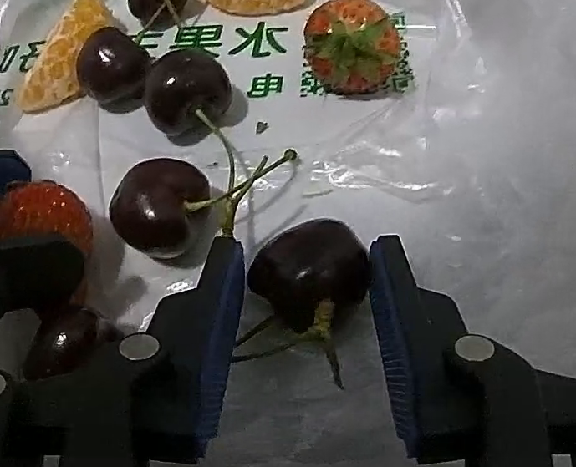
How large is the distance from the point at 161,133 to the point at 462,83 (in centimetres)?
10.5

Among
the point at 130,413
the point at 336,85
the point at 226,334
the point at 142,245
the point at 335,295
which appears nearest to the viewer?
the point at 130,413

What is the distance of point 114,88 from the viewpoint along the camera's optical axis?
6.72 inches

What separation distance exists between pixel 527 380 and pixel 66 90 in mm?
182

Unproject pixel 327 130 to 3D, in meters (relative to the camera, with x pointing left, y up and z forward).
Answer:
(-0.013, 0.034, 0.166)

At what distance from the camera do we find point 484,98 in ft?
0.492

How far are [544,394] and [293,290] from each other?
59mm

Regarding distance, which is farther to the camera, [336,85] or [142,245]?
[336,85]

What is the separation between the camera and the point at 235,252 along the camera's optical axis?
0.384ft

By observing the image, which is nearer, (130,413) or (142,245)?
(130,413)

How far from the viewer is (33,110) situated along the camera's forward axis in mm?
185

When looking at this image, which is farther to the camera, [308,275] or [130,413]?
[308,275]

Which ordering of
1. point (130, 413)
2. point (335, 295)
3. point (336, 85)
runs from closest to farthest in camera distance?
1. point (130, 413)
2. point (335, 295)
3. point (336, 85)

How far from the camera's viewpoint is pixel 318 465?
114 mm

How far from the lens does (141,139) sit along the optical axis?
17.3 centimetres

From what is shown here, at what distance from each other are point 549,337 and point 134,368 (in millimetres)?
87

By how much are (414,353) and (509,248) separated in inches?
2.08

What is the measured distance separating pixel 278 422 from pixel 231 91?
11.6cm

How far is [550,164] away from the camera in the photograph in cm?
11.7

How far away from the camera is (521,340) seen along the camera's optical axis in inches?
4.39

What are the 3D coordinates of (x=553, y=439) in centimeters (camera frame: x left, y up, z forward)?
(-4.1, -3.5, 7.0)

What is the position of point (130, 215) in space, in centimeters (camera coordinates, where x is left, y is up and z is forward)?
(4.2, 0.4, 13.6)

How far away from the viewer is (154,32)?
204 mm
